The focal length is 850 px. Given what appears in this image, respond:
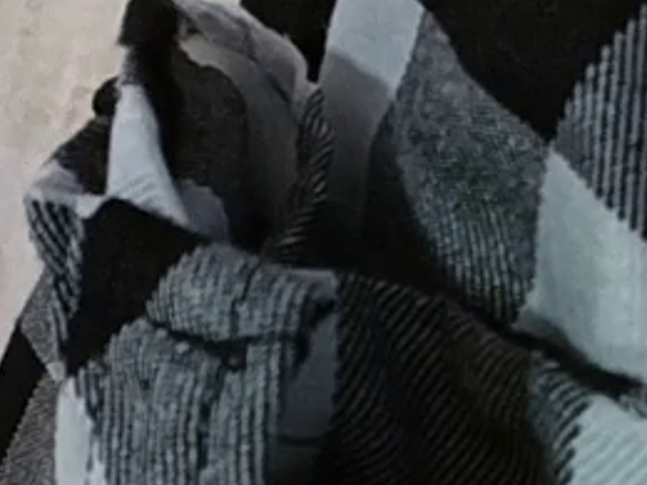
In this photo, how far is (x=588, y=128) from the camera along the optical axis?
0.075 meters

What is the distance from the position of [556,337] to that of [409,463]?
1.9cm

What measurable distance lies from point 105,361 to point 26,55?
0.271 meters

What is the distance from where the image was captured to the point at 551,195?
0.259 feet

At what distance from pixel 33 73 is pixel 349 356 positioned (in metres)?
0.259

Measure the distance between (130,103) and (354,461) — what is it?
4.6 cm

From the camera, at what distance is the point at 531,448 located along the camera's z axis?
0.075 meters

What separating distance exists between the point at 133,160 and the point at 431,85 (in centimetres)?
3.4

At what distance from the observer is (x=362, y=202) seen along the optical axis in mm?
107

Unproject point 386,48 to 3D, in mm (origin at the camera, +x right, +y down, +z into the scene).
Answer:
(7, -24, 105)

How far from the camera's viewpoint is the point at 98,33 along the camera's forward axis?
0.816ft

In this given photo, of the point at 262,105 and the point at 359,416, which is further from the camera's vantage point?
the point at 262,105

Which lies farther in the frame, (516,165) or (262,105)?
(262,105)

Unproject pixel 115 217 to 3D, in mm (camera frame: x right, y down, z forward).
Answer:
(-21, -3, 84)

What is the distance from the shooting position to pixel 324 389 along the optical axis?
0.080 m

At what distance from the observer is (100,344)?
82 mm

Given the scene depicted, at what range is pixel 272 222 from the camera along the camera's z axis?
10.0cm

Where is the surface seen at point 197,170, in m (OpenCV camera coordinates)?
(-0.014, -0.008, 0.095)

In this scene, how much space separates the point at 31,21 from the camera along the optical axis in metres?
0.322

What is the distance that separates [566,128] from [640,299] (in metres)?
0.018

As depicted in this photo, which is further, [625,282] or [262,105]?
[262,105]
